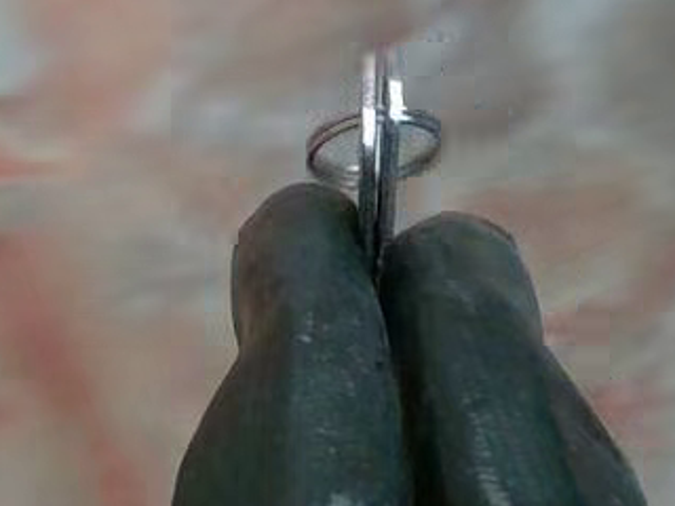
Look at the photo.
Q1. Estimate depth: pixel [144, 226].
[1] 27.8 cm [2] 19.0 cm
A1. 1

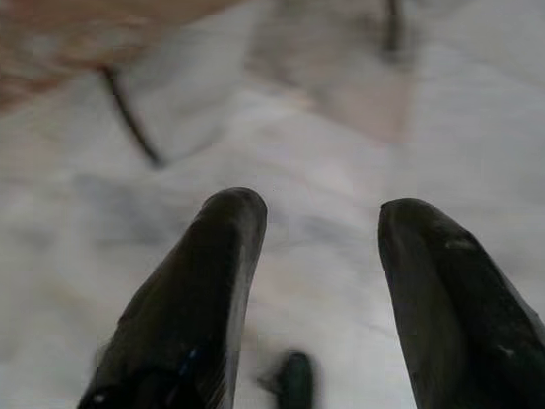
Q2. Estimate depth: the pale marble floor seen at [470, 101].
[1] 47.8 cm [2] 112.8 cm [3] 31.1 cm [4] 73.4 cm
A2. 4

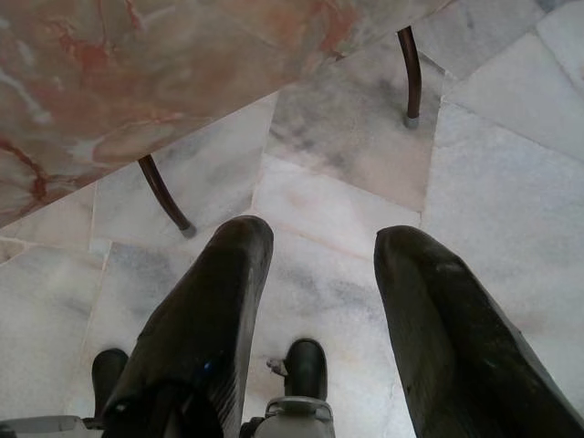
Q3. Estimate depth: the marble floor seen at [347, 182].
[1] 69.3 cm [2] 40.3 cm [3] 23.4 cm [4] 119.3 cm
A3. 1

